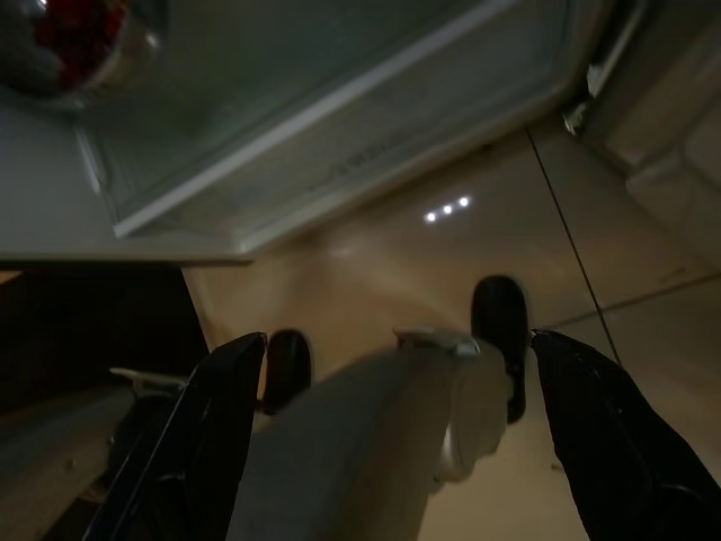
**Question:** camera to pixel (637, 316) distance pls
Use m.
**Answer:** About 0.550 m.

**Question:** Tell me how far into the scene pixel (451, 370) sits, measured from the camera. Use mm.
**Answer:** About 259 mm.

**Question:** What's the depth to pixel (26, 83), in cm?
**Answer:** About 36.8 cm.

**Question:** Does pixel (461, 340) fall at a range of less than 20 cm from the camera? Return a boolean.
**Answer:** False

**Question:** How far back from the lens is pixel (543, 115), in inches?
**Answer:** About 22.5 in.

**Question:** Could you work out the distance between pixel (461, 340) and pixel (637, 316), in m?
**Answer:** About 0.366 m.

